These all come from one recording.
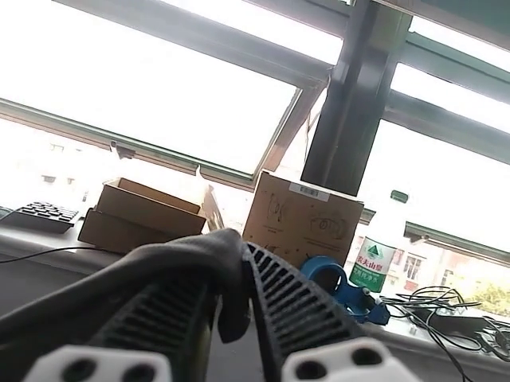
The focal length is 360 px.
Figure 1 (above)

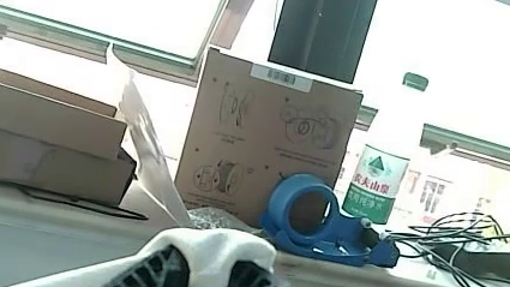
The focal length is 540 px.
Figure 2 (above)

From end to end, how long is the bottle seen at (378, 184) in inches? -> 7.0
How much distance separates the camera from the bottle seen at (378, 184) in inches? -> 25.3
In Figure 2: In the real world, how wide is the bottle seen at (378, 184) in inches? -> 2.2
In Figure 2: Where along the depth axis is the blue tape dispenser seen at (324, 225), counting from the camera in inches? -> 24.0
